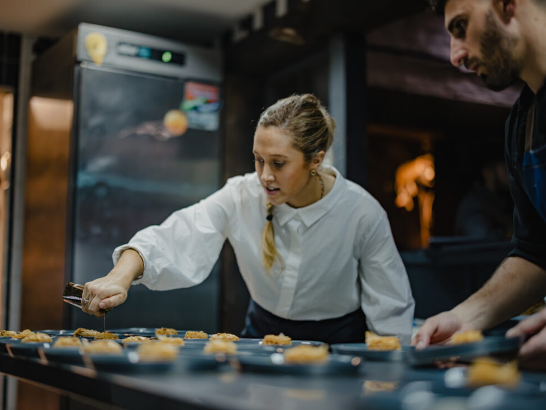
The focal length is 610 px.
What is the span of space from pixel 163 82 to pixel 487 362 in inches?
113

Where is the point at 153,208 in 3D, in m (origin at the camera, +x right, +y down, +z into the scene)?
(-0.65, 0.02, 3.30)

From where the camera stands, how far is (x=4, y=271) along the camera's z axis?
3.63 meters

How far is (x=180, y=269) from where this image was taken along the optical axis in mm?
1782

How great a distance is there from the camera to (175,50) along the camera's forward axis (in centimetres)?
340

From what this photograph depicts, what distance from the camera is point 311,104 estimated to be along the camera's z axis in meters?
1.93

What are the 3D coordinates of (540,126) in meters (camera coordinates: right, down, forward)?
(0.51, -0.15, 1.18)

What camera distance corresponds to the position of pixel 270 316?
1950mm

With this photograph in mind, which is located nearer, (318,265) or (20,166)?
(318,265)

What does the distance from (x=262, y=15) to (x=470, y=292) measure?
181cm

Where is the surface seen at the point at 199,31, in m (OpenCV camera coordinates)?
(-0.45, -1.06, 3.72)

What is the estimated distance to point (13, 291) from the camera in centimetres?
362

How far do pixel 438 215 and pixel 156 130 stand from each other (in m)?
2.49

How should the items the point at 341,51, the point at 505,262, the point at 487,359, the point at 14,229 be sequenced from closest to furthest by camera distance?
the point at 487,359, the point at 505,262, the point at 341,51, the point at 14,229

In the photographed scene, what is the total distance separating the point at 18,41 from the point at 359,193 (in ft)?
8.91

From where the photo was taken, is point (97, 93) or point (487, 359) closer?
point (487, 359)

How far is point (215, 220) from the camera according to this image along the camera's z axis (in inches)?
76.8

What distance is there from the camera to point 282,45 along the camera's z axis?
10.5 feet

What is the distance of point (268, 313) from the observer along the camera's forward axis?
1.96m

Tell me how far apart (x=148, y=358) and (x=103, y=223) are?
2388 mm

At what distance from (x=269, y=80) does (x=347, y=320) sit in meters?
2.13

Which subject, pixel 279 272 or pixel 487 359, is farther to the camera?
pixel 279 272

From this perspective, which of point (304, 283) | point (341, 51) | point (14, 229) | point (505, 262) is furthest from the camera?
point (14, 229)
